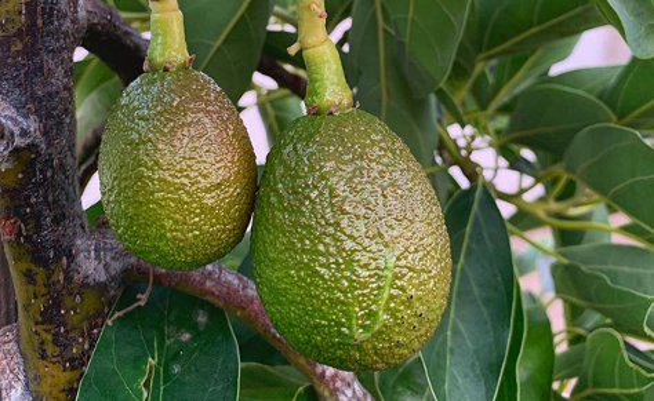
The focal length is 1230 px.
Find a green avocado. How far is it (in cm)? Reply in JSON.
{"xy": [351, 243], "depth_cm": 44.7}
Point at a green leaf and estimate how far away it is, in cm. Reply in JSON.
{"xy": [553, 117], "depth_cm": 63.9}
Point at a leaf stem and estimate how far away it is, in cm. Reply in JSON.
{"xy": [536, 244], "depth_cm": 67.4}
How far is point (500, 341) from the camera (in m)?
0.561
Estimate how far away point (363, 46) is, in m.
0.628
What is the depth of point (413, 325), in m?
0.452
